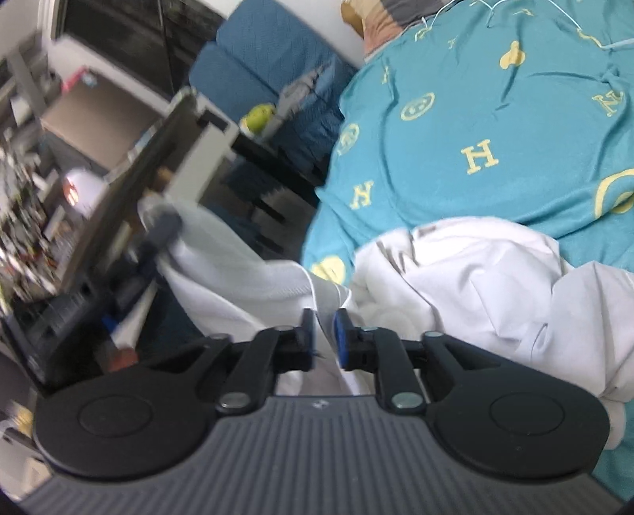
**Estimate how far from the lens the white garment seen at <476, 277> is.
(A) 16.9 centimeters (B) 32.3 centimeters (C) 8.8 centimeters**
(A) 16.9 centimeters

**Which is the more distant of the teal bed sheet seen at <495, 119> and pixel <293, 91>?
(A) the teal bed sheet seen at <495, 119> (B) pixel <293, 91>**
(B) pixel <293, 91>

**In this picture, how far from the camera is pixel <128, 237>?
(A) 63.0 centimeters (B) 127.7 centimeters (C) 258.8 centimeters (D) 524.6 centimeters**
(A) 63.0 centimeters

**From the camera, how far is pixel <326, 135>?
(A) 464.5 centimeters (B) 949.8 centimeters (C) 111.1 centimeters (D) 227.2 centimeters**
(C) 111.1 centimeters

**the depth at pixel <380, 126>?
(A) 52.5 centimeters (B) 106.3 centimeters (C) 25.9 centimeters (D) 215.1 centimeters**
(A) 52.5 centimeters

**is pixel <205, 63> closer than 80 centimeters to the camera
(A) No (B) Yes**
(A) No

